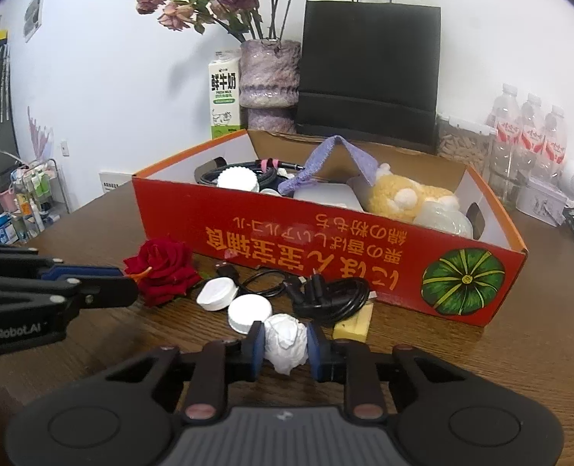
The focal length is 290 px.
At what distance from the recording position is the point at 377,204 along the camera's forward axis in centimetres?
26.8

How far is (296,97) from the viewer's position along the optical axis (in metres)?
0.536

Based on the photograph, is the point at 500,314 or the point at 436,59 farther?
the point at 436,59

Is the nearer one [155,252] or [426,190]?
[155,252]

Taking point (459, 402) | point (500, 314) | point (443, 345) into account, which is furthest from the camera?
point (500, 314)

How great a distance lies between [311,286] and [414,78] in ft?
1.363

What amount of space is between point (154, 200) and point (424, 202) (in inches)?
9.81

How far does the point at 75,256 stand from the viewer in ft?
0.829

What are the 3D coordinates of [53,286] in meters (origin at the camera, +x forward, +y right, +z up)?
(0.098, -0.109, -0.022)

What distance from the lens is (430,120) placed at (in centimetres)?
41.8

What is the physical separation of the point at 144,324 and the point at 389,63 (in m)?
0.508

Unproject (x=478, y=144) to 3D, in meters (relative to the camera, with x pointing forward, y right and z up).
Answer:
(0.401, 0.333, 0.164)

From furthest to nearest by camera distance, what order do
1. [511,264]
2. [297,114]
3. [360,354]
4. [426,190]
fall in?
1. [297,114]
2. [426,190]
3. [511,264]
4. [360,354]

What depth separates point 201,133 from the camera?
2.549ft

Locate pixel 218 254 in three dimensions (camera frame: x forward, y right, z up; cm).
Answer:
(24.0, -5.9, -1.8)

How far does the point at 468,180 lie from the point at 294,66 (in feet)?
1.302

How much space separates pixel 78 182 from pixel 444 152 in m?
1.608

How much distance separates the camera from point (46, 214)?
1337mm

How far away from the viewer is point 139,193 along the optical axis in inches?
9.51

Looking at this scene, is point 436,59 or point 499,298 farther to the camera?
point 436,59

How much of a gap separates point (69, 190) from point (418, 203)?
176.6 cm

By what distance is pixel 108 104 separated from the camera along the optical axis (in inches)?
34.74

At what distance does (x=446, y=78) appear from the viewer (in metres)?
0.456
